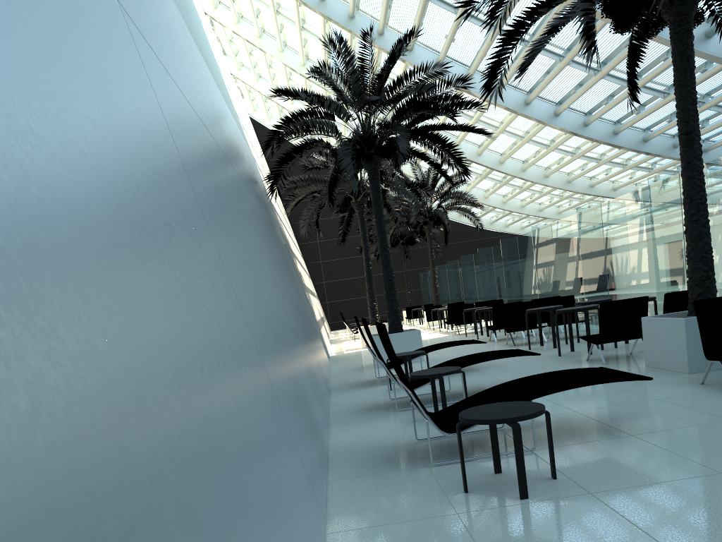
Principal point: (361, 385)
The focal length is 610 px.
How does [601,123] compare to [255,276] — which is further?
[601,123]

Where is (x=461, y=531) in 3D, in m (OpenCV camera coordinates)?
(0.56, 0.81, 3.42)

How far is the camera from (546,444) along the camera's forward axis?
498cm

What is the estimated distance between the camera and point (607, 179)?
922 inches

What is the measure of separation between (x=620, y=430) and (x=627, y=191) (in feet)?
75.8

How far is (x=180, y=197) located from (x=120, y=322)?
1.76m

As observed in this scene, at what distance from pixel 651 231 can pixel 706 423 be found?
6.92 m

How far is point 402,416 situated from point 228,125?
6022mm

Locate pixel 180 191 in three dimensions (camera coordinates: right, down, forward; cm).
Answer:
(-93, -100, 316)

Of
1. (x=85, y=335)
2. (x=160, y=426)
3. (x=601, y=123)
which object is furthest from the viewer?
(x=601, y=123)

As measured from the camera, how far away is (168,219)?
260 cm

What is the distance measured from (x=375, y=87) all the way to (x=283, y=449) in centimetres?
1069

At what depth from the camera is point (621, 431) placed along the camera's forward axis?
16.5 feet

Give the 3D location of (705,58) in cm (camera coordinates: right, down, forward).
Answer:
(716, -679, 1277)

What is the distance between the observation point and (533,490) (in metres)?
3.92

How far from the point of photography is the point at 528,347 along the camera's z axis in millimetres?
12416

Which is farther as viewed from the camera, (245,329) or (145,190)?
(245,329)

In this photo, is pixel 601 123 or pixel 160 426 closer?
pixel 160 426

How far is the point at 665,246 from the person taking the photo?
9776 mm

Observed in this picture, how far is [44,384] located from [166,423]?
0.55 meters

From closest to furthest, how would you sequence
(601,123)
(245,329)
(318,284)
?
(245,329) < (601,123) < (318,284)

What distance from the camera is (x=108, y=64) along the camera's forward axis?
259 centimetres

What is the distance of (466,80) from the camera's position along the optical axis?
37.4 feet
